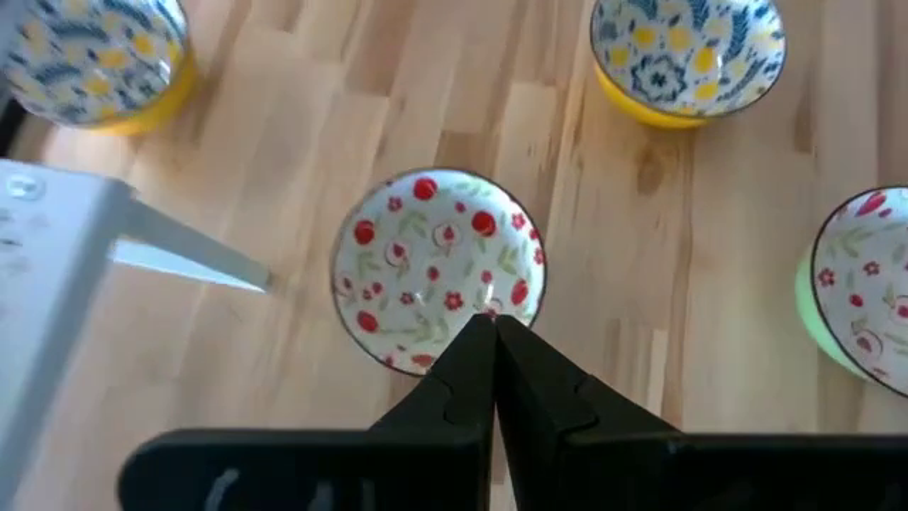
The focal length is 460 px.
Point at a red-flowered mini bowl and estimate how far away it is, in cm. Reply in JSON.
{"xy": [440, 254], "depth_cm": 29.8}
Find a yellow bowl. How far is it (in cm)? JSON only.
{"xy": [688, 54], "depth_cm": 33.3}
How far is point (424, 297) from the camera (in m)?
0.299
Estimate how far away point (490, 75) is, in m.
0.350
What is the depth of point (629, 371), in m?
0.293
